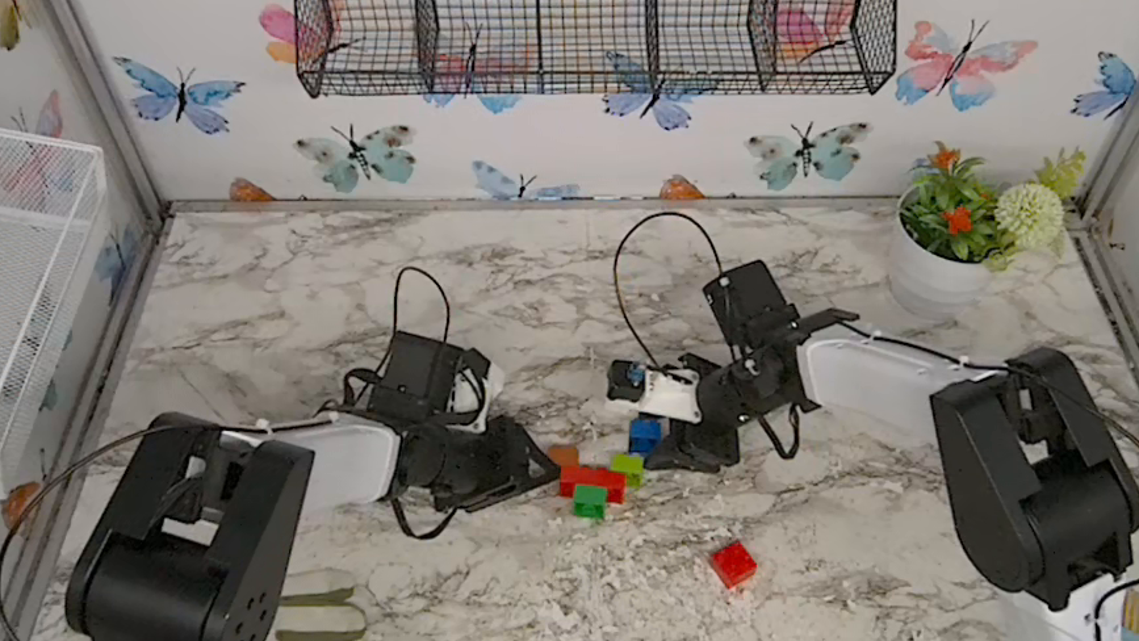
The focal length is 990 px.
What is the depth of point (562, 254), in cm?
119.5
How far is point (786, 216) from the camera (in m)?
1.23
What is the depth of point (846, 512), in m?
0.97
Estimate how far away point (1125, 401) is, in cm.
105.8
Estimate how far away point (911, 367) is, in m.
0.67
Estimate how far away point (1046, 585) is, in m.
0.58
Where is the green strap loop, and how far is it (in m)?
(310, 636), 0.890 m
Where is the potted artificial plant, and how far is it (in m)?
(958, 230), 1.008 m
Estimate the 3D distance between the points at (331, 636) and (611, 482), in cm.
29.3
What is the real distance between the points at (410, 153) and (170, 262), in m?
0.32
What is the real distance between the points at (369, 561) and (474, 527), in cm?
10.4
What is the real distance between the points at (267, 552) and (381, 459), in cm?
19.2
